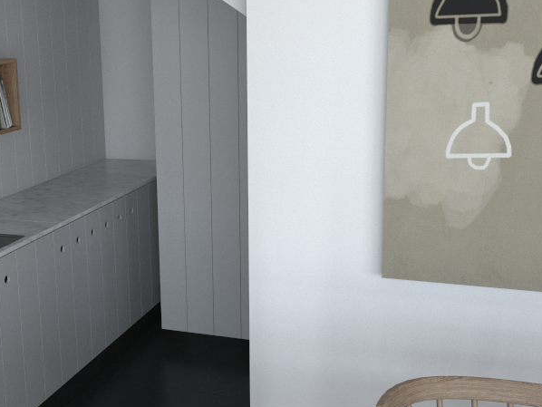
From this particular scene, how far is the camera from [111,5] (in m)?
4.98

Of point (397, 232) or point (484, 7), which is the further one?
point (397, 232)

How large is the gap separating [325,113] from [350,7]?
0.34m

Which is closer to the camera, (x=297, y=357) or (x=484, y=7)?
(x=484, y=7)

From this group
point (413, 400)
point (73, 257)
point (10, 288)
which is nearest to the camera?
point (413, 400)

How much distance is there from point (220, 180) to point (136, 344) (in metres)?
1.09

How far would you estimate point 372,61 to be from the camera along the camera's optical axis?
2596 millimetres

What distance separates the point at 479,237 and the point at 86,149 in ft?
9.87

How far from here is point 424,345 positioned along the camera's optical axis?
9.07 feet

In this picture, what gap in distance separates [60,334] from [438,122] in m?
2.02

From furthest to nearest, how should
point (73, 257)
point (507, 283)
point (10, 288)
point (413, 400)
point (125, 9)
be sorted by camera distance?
point (125, 9) → point (73, 257) → point (10, 288) → point (507, 283) → point (413, 400)

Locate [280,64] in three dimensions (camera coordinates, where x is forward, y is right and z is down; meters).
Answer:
(2.67, 0.03, -0.46)

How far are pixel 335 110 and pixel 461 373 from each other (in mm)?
959

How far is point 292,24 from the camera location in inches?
104

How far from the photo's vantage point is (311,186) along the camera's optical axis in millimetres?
2738

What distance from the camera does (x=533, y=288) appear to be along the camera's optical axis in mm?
2573

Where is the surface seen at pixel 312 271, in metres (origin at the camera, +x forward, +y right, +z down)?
(2.81, 0.14, 0.23)

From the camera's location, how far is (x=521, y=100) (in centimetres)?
246

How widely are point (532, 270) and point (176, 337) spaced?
2462 mm

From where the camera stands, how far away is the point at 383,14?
256cm

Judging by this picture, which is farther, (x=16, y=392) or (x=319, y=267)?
(x=16, y=392)

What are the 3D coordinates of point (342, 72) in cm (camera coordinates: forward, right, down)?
(263, 22, -42)

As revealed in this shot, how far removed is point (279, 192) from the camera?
2773 millimetres
